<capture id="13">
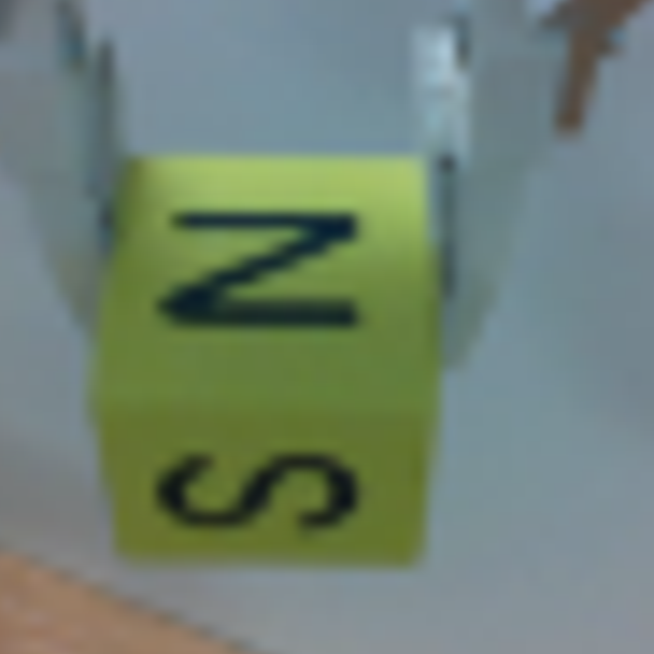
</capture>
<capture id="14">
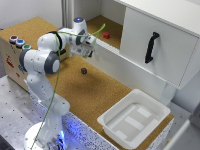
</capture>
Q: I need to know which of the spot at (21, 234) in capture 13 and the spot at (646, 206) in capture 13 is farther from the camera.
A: I think the spot at (21, 234) in capture 13.
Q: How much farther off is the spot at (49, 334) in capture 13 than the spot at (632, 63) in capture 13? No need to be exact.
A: Around 5 in deeper.
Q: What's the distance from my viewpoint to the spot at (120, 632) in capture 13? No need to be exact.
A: It's roughly 18 in from the lens.
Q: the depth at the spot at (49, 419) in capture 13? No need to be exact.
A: Depth: 17 in.
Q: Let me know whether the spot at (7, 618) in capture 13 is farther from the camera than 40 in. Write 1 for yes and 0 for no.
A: 0
